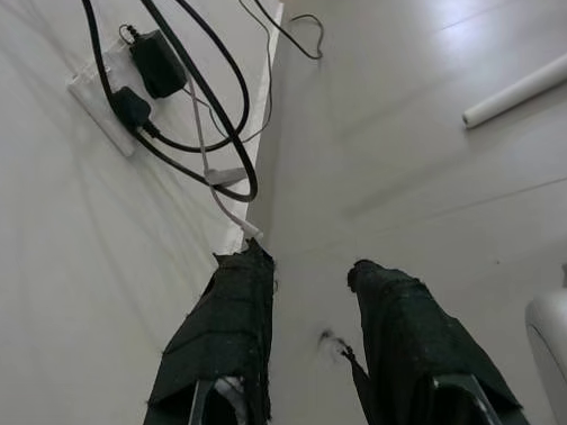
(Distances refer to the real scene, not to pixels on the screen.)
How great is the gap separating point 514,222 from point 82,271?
421mm

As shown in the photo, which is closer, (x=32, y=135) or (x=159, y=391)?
(x=159, y=391)

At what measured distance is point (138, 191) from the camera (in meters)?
0.437

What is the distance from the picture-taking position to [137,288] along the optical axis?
15.38 inches

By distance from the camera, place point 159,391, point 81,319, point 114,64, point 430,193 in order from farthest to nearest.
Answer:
point 430,193 → point 114,64 → point 81,319 → point 159,391

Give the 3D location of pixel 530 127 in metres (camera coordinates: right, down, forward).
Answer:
(0.320, -0.110, 0.598)

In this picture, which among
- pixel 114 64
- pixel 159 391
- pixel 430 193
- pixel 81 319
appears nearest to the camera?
pixel 159 391

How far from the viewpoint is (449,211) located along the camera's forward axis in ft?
1.777

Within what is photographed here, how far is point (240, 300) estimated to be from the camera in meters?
0.076

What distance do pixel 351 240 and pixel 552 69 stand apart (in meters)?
0.389

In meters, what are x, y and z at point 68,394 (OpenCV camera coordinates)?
(-0.134, 0.113, 0.288)

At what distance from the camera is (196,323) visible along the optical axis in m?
0.074

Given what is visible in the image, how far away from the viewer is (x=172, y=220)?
1.575 feet

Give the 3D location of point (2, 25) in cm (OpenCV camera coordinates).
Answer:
(-20.0, -13.4, 33.0)

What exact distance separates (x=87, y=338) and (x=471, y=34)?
841 millimetres

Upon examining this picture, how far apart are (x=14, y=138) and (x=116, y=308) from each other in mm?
142

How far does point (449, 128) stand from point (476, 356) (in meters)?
0.651

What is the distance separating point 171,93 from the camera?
499 millimetres

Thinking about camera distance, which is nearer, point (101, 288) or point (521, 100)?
point (101, 288)

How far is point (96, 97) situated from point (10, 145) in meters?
0.118

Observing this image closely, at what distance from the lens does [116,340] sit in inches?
13.54

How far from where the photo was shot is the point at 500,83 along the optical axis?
27.96 inches

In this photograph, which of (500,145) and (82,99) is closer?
(82,99)
